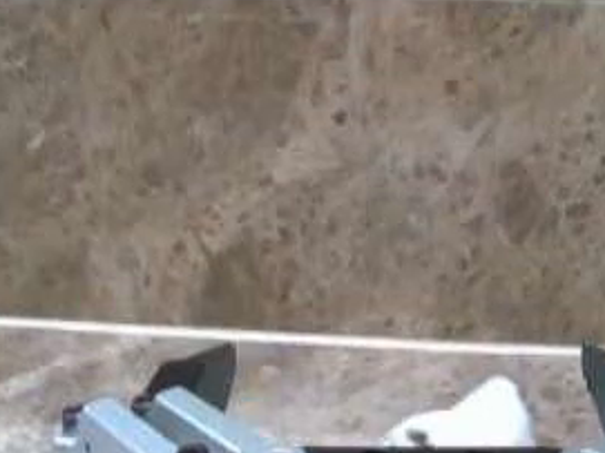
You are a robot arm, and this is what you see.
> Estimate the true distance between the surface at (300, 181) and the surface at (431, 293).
The estimated distance from the surface at (431, 293) to the surface at (300, 181) is 7cm.
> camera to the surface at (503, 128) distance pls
From the lens, the surface at (503, 128) is about 28cm away.
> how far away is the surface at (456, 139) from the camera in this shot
The range from the camera to the surface at (456, 139) is 29cm.
